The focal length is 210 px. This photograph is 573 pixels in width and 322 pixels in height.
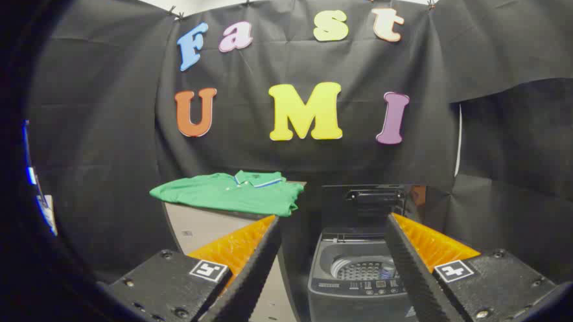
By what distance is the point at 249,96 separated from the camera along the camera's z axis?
3.375 ft

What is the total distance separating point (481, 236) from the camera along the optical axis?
0.525 metres

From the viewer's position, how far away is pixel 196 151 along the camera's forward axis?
46.84 inches

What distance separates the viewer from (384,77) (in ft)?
2.848

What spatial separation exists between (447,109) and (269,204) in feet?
3.112

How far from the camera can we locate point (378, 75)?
0.873 meters

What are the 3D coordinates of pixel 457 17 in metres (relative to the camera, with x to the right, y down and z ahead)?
(0.756, -0.779, 0.482)

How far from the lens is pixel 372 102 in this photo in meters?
0.904

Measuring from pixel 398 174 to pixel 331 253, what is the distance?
0.602 meters

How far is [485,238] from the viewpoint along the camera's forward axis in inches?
19.53

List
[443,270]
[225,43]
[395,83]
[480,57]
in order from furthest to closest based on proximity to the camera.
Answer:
[225,43]
[395,83]
[480,57]
[443,270]

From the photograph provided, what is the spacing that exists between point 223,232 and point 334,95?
2.679ft

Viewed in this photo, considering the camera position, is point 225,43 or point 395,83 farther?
point 225,43

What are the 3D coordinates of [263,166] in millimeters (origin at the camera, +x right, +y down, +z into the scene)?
(-123, 33, 1103)

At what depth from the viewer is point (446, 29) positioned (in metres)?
0.610

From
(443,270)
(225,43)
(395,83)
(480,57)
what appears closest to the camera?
(443,270)

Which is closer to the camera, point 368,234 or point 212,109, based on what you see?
point 368,234

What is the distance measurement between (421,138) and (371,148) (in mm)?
274

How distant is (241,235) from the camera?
4.99 inches

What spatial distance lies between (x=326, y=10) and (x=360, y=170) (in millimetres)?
1052

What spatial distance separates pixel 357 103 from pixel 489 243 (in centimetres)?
98.1

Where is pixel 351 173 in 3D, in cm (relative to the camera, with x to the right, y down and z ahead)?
(32.6, 7.9, 102.2)

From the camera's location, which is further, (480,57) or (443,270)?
(480,57)
